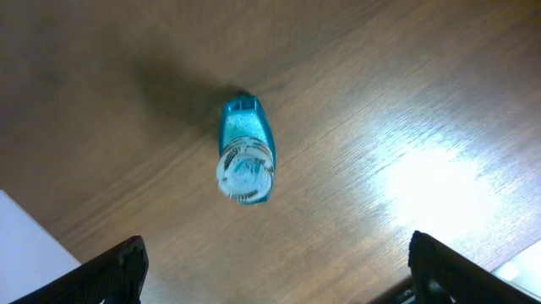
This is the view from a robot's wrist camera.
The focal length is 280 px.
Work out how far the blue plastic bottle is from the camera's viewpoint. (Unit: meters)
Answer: ~0.145m
